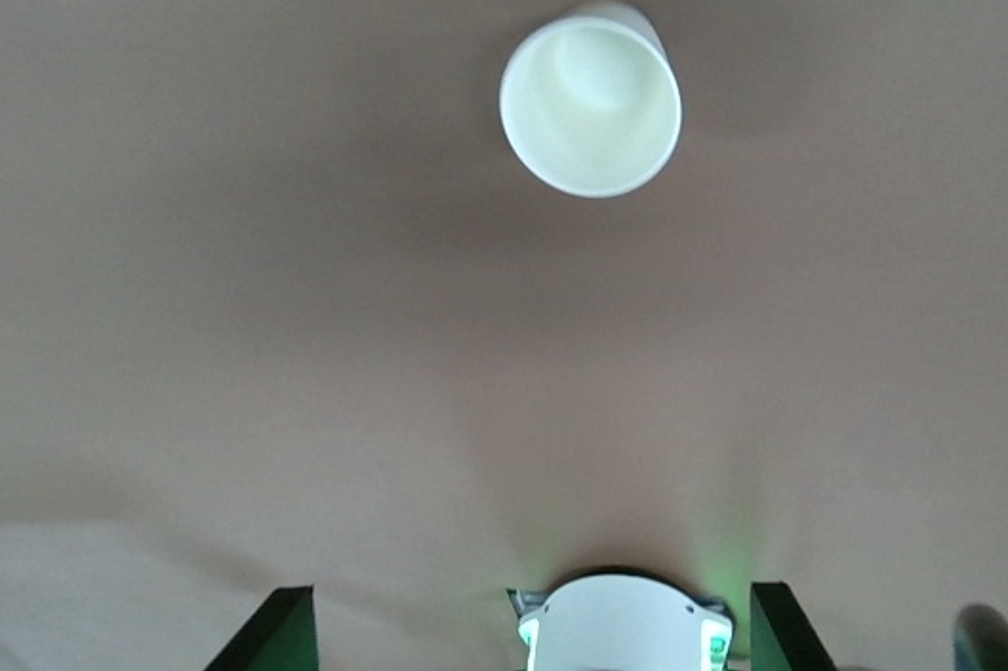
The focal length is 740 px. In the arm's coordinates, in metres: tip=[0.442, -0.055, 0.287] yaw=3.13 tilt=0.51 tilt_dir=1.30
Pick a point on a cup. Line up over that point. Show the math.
Cup: pixel (591, 105)
Going straight down, the gripper lands at: (616, 200)
Error right in the image ≈ -0.020 m
Error up in the image ≈ 0.018 m
Image right, in the arm's axes = (cos(yaw), sin(yaw)) = (cos(3.13), sin(3.13)) = (-1.000, 0.012)
Image up, in the arm's axes = (-sin(yaw), cos(yaw)) = (-0.012, -1.000)
Move = error right * image right + error up * image up = -0.020 * (-1.000, 0.012) + 0.018 * (-0.012, -1.000) = (0.020, -0.018) m
New position = tip + move = (0.442, -0.055) + (0.020, -0.018) = (0.462, -0.073) m
Distance to move = sqrt(0.020^2 + (-0.018)^2) = 0.027 m
Lined up already (within 0.02 m)? 0.027 >= 0.02, so no
